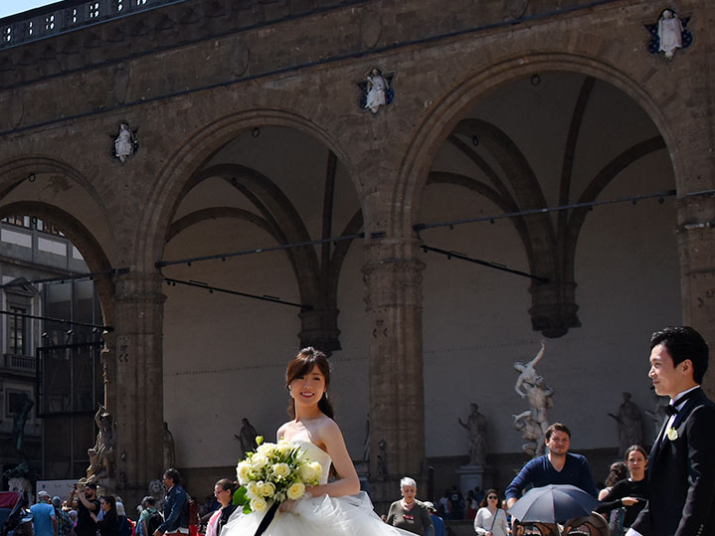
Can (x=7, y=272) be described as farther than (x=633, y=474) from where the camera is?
Yes

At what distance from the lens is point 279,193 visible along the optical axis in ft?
114

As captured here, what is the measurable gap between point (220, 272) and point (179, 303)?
1674 millimetres

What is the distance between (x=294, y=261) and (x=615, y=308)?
805 centimetres

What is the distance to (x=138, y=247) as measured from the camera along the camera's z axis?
2992 cm

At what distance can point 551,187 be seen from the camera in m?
31.7

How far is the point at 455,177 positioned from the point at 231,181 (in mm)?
5335

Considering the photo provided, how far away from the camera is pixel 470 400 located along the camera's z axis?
32.9m

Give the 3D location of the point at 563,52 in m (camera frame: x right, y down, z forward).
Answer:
(3.50, -3.68, 25.73)

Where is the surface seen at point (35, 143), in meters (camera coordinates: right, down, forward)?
(-6.93, -2.68, 31.78)

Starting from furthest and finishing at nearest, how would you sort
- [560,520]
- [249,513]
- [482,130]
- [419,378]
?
1. [482,130]
2. [419,378]
3. [560,520]
4. [249,513]

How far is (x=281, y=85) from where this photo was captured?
93.7ft

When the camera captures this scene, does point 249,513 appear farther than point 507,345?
No

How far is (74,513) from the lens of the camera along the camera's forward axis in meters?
22.0

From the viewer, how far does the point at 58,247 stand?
50537mm

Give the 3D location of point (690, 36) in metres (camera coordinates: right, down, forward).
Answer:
(5.40, -3.76, 24.59)

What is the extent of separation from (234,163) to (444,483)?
28.3ft

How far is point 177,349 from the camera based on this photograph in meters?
37.5

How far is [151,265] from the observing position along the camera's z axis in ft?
98.2

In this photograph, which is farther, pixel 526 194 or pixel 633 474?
pixel 526 194

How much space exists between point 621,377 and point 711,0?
30.3 feet

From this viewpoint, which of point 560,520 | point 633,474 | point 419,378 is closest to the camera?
point 560,520

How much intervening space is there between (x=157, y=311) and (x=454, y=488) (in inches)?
289
